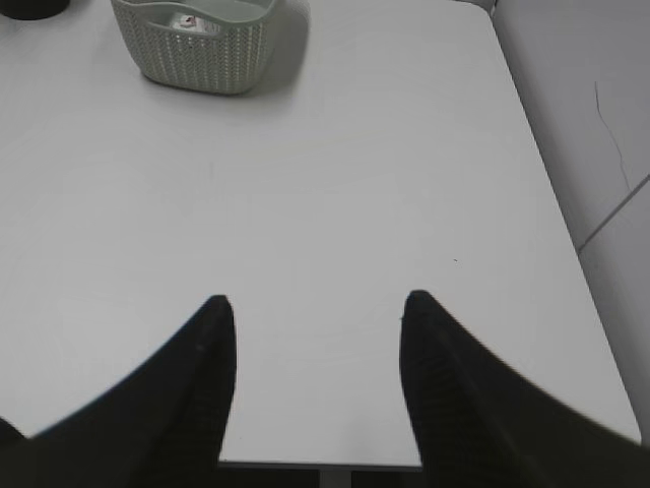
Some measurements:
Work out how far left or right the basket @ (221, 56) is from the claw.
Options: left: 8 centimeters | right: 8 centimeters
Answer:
left: 8 centimeters
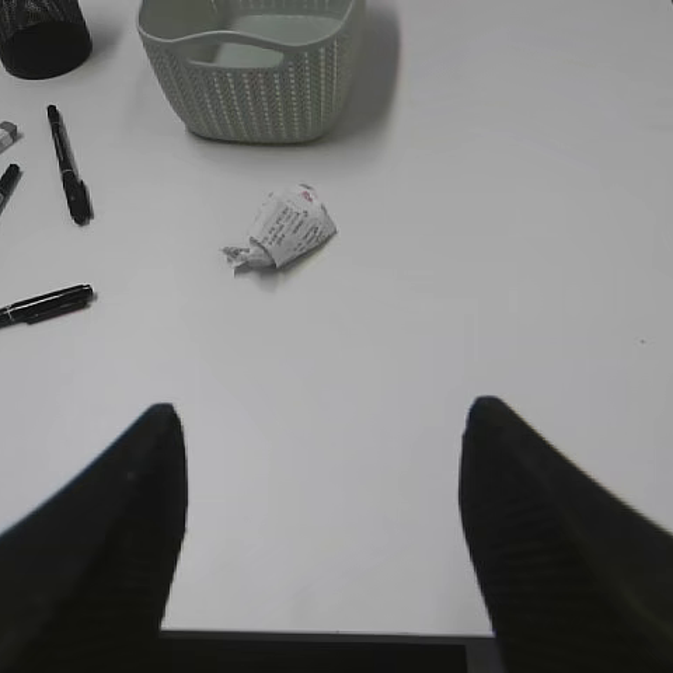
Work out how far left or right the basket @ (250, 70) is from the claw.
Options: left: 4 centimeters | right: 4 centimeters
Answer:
left: 4 centimeters
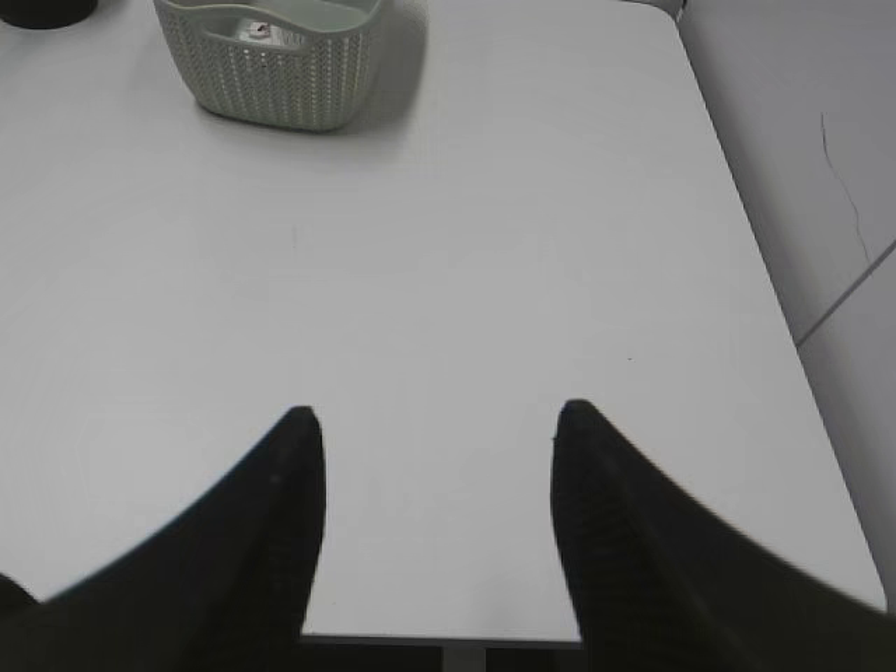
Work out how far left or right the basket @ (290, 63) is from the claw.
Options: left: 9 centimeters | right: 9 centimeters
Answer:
left: 9 centimeters
